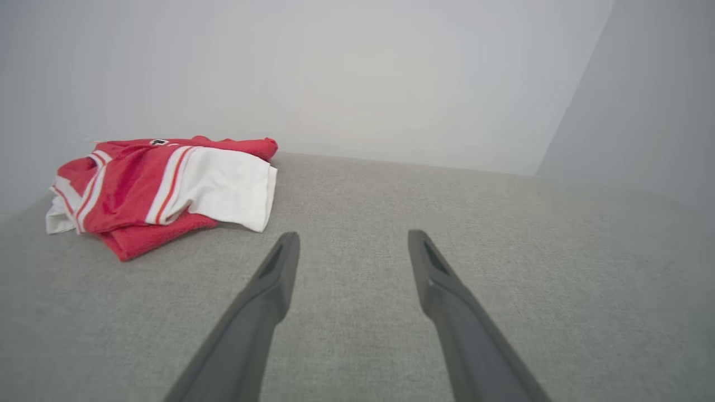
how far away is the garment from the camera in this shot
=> around 26.2 centimetres
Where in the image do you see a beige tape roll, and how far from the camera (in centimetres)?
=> I can't find the beige tape roll in this picture.
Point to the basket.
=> I can't spot any basket.
